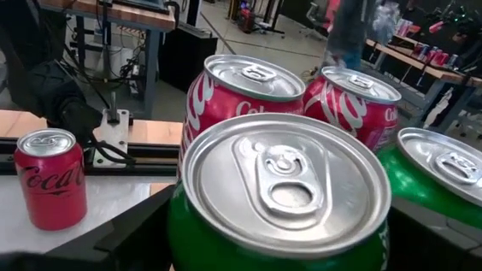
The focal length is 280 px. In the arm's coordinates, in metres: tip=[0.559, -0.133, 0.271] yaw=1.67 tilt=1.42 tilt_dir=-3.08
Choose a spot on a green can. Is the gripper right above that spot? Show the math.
Green can: at (283, 223)
Spot straight below the gripper: (270, 200)
Error right in the picture ≈ -0.007 m (measured parallel to the ground, though from here the point appears right of the landing spot)
Error up in the picture ≈ -0.037 m
Picture right, in the arm's axes = (cos(yaw), sin(yaw)) = (cos(1.67), sin(1.67)) = (-0.099, 0.995)
Picture up, in the arm's axes = (-sin(yaw), cos(yaw)) = (-0.995, -0.099)
Move = error right * picture right + error up * picture up = -0.007 * (-0.099, 0.995) + (-0.037) * (-0.995, -0.099) = (0.038, -0.003) m
Target = tip + move = (0.559, -0.133) + (0.038, -0.003) = (0.597, -0.136) m
Length of the move = sqrt(0.038^2 + (-0.003)^2) = 0.038 m
Lined up (within 0.02 m)? 0.038 >= 0.02, so no
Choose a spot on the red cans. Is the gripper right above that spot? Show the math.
Red cans: at (244, 94)
Spot straight below the gripper: (270, 200)
Error right in the picture ≈ -0.017 m
Error up in the picture ≈ 0.037 m
Picture right, in the arm's axes = (cos(yaw), sin(yaw)) = (cos(1.67), sin(1.67)) = (-0.099, 0.995)
Picture up, in the arm's axes = (-sin(yaw), cos(yaw)) = (-0.995, -0.099)
Move = error right * picture right + error up * picture up = -0.017 * (-0.099, 0.995) + 0.037 * (-0.995, -0.099) = (-0.035, -0.021) m
Target = tip + move = (0.559, -0.133) + (-0.035, -0.021) = (0.524, -0.154) m
Length of the move = sqrt((-0.035)^2 + (-0.021)^2) = 0.041 m
Lined up (within 0.02 m)? 0.041 >= 0.02, so no
